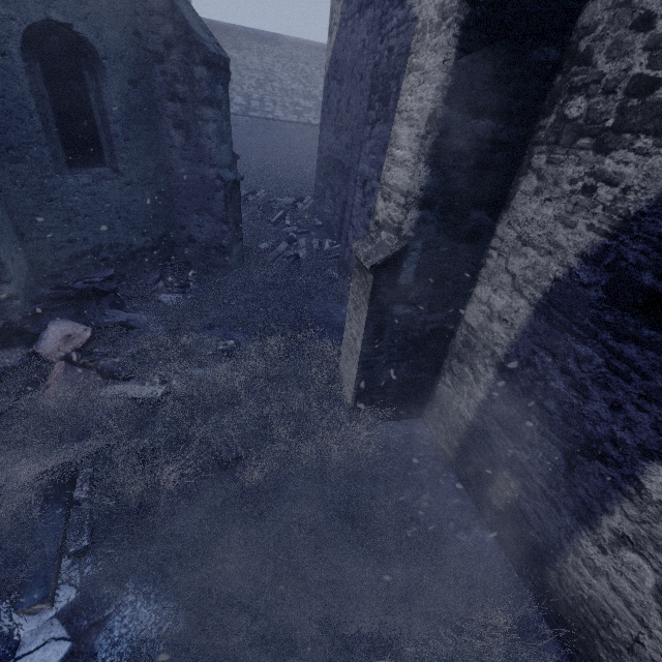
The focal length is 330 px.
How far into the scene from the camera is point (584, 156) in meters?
2.41

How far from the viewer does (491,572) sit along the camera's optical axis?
3146 mm

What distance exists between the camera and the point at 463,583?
107 inches

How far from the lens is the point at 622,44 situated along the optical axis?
2.16 meters

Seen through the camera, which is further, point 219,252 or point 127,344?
point 219,252

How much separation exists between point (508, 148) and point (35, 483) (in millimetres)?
5279

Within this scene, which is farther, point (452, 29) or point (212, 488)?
point (212, 488)

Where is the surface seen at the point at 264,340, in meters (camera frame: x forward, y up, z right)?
(5.26, -0.16, -1.06)

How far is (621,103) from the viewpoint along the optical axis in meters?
2.18

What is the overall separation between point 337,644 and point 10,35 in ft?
24.5

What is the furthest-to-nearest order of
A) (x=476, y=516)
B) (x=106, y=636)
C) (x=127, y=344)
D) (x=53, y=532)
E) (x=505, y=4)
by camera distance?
1. (x=127, y=344)
2. (x=476, y=516)
3. (x=53, y=532)
4. (x=106, y=636)
5. (x=505, y=4)

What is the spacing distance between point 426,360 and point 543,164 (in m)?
2.28

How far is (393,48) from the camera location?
511 centimetres

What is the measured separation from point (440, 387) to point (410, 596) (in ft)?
7.41

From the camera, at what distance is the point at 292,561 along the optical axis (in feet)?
8.95

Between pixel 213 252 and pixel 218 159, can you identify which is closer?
pixel 218 159

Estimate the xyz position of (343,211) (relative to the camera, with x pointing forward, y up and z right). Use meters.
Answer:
(10.12, 3.65, 0.40)

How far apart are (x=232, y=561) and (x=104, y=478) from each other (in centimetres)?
146

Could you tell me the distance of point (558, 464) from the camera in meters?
2.71

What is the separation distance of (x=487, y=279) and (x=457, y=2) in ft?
7.15

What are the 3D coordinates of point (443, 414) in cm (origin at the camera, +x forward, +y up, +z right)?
(421, -106, 143)

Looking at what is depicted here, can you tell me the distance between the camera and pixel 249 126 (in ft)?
89.2

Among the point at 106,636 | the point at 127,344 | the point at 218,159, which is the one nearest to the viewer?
the point at 106,636
